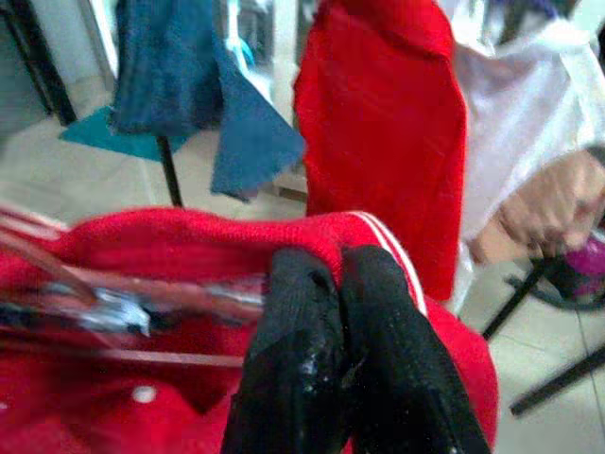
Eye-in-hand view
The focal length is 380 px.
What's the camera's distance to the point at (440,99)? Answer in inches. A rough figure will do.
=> 16 inches
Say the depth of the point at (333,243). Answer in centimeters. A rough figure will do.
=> 9 centimeters
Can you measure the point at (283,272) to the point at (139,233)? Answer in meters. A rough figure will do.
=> 0.06 meters
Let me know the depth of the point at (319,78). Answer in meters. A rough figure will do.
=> 0.62 meters
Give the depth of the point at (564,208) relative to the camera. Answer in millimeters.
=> 394 millimeters
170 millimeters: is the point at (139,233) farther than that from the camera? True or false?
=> False
